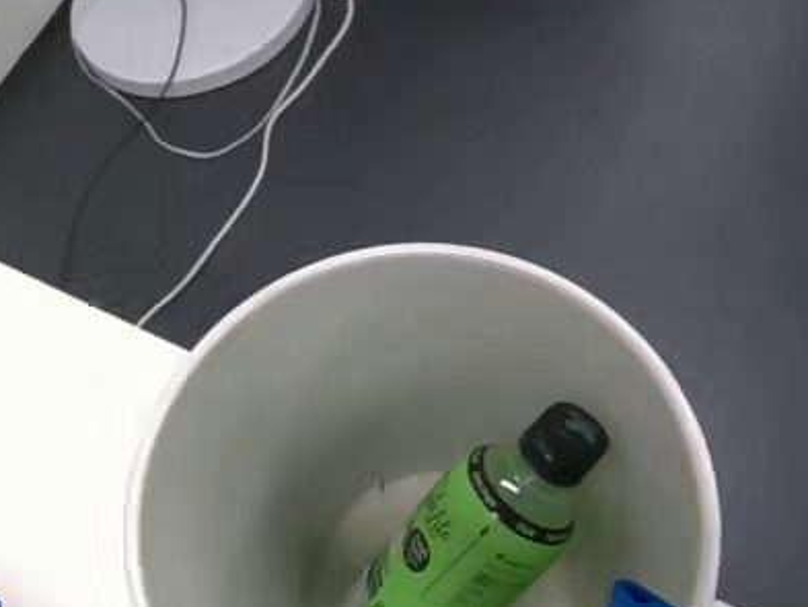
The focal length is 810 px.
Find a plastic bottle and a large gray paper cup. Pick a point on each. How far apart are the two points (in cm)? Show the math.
Plastic bottle: pixel (453, 566), depth ≈ 36.2 cm
Large gray paper cup: pixel (216, 414), depth ≈ 34.8 cm
Difference in the image plane ≈ 12.5 cm
Depth difference = 36.2 − 34.8 = 1.4 cm
Total distance = √(difference in the image plane² + depth difference²) = √(12.5² + 1.4²) = 12.6 cm
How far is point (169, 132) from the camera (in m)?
1.662
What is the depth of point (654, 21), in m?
1.515
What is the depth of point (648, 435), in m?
0.303
